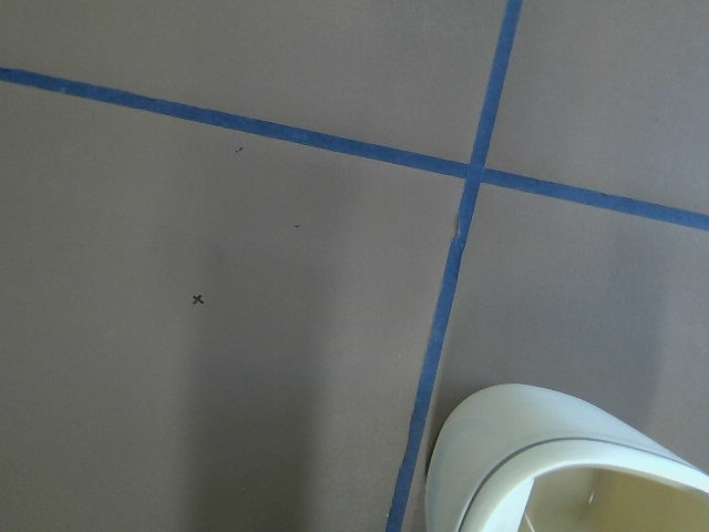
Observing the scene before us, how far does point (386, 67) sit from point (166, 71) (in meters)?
0.150

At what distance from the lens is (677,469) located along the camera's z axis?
0.215 meters

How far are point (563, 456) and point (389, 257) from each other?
0.171m

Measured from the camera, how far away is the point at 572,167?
34.4cm

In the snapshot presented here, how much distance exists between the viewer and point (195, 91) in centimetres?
35.0

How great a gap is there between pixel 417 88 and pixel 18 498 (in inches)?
15.90

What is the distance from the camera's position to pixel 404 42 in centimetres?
34.5

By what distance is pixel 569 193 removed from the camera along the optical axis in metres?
0.345

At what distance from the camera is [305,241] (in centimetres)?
35.2

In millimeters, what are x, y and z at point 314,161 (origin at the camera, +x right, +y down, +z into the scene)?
(-29, -70, 349)

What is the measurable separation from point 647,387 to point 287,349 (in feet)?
0.813

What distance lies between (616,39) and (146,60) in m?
0.317

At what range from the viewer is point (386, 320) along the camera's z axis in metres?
0.352

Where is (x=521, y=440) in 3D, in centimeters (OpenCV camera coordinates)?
(7.8, 8.3, 24.1)

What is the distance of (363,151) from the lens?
348mm

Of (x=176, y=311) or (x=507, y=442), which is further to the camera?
(x=176, y=311)

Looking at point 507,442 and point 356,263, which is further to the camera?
point 356,263

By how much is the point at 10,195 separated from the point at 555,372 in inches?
15.65

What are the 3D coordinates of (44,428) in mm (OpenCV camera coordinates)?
(-221, 117, 363)

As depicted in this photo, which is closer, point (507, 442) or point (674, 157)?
point (507, 442)

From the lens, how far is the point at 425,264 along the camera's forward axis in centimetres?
35.0
